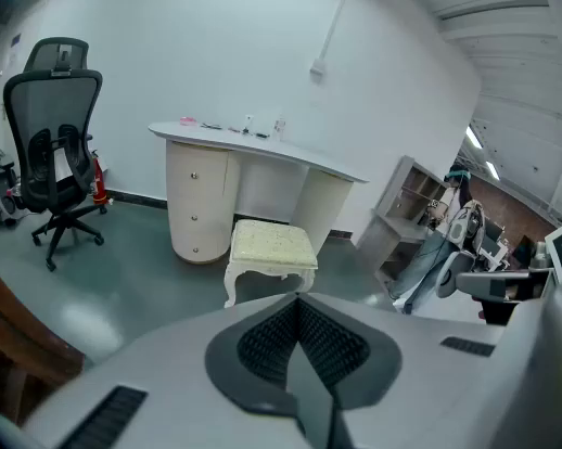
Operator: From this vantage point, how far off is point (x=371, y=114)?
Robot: 962 mm.
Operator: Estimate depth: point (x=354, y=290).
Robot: 1102 mm.
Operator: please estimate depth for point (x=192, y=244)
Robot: 812 mm.
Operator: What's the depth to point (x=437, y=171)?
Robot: 1317 mm.
